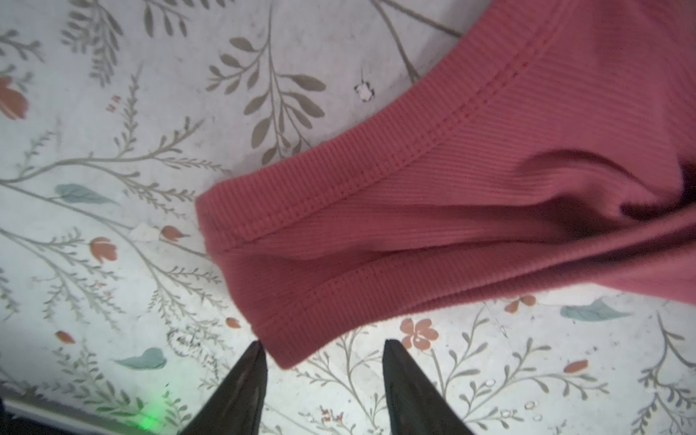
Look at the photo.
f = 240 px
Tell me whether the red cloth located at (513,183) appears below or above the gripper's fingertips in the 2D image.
above

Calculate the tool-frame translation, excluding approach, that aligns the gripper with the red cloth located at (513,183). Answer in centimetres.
6.7 right, 5.9 up

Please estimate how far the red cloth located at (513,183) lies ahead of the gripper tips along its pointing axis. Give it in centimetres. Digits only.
1.9

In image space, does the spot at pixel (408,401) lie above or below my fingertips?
below

